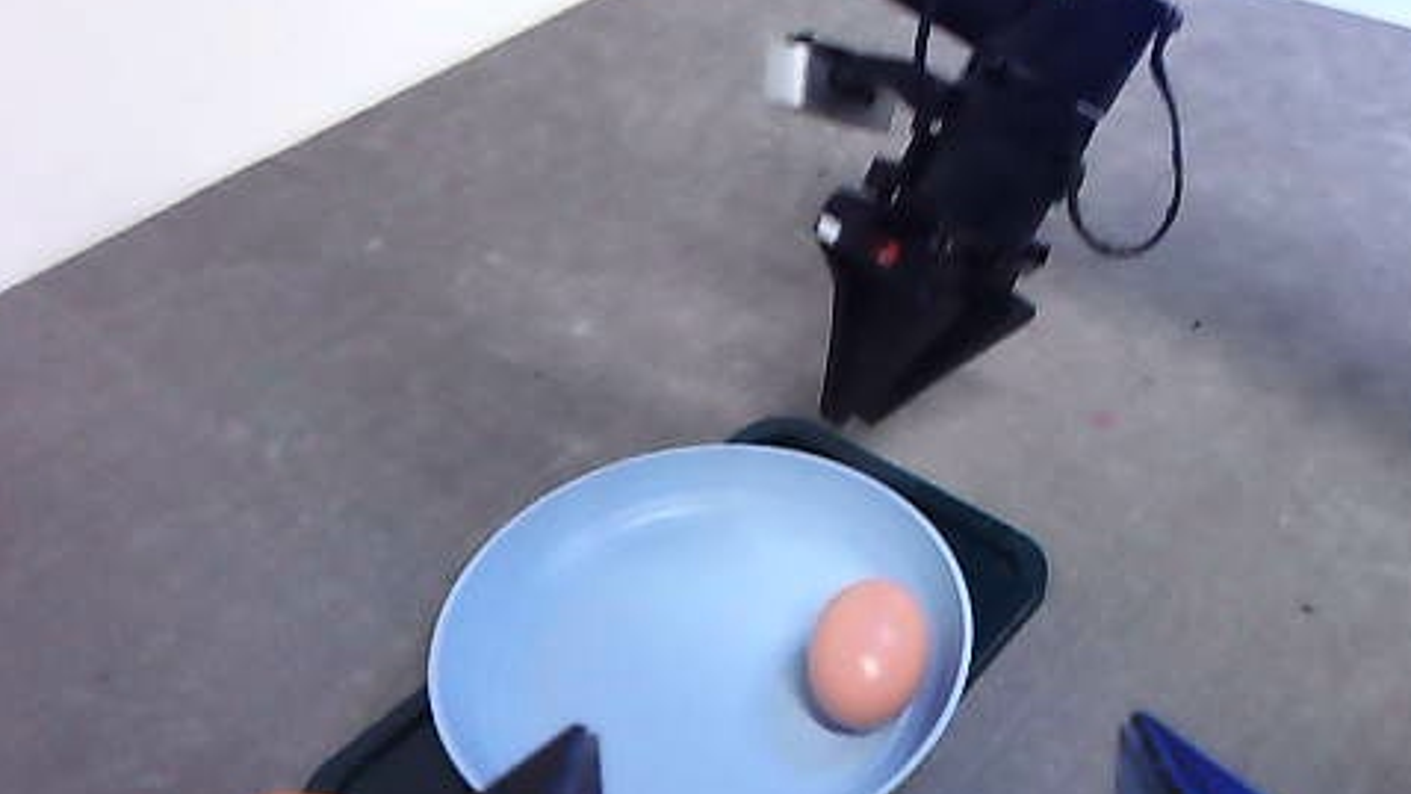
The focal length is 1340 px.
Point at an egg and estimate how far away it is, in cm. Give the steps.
Pixel: (872, 639)
Edge pixels: (867, 580), (867, 730)
Size in the image = 730 − 580 = 150 px
Physical size ≈ 5.8 cm
Distance = focal length × physical size ÷ size in the image = 1340 × 5.8 ÷ 150 = 51.8 cm
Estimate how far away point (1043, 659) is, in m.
0.536
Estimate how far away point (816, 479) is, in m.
0.585
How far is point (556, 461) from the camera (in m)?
0.630
